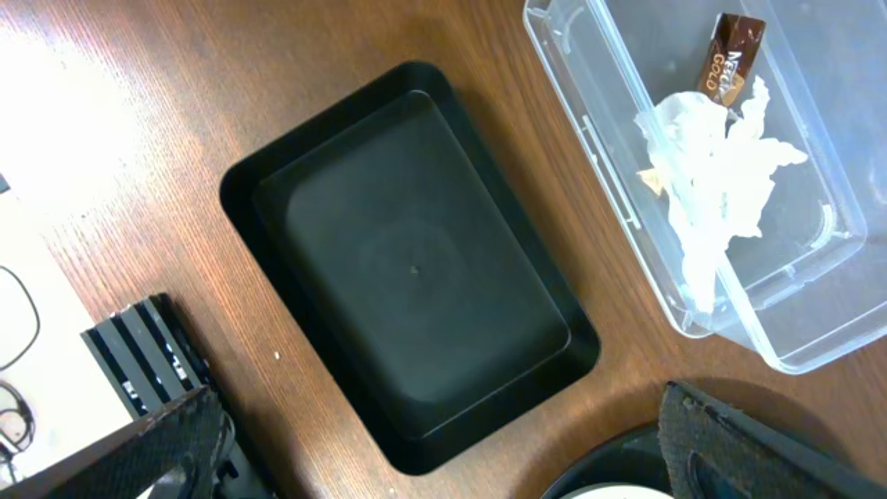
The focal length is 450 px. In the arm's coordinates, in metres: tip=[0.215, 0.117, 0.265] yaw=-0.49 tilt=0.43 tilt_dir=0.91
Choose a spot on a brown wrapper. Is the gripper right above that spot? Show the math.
Brown wrapper: at (738, 35)
Going straight down, the gripper lands at: (417, 280)
Error right in the picture ≈ 0.252 m
Error up in the picture ≈ 0.198 m
Picture right, in the arm's axes = (cos(yaw), sin(yaw)) = (cos(-0.49), sin(-0.49)) = (0.882, -0.471)
Picture up, in the arm's axes = (-sin(yaw), cos(yaw)) = (0.471, 0.882)
Move = error right · picture right + error up · picture up = 0.252 · (0.882, -0.471) + 0.198 · (0.471, 0.882) = (0.316, 0.056) m
Target = tip + move = (0.215, 0.117) + (0.316, 0.056) = (0.531, 0.173) m
Distance to move = √(0.316² + 0.056²) = 0.321 m
Lined up (within 0.02 m)? 0.321 ≥ 0.02, so no
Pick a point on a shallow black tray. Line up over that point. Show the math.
Shallow black tray: at (374, 209)
Going straight down, the gripper lands at: (417, 280)
Error right in the picture ≈ -0.035 m
Error up in the picture ≈ 0.057 m
Picture right, in the arm's axes = (cos(yaw), sin(yaw)) = (cos(-0.49), sin(-0.49)) = (0.882, -0.471)
Picture up, in the arm's axes = (-sin(yaw), cos(yaw)) = (0.471, 0.882)
Move = error right · picture right + error up · picture up = -0.035 · (0.882, -0.471) + 0.057 · (0.471, 0.882) = (-0.004, 0.067) m
Target = tip + move = (0.215, 0.117) + (-0.004, 0.067) = (0.211, 0.184) m
Distance to move = √((-0.004)² + 0.067²) = 0.067 m
Lined up to begin with (within 0.02 m)? 0.067 ≥ 0.02, so no
